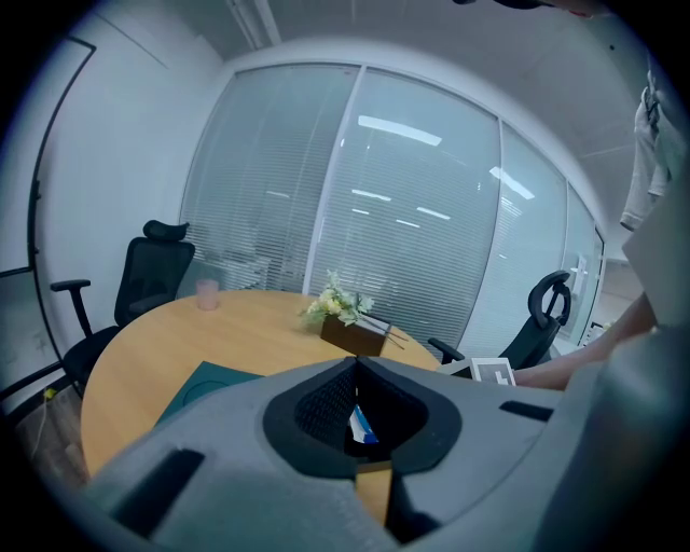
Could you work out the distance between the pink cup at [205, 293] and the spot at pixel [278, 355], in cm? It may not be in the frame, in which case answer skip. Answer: 33.9 centimeters.
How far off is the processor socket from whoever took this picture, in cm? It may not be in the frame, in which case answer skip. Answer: skip
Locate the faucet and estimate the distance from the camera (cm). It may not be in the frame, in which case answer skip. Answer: skip
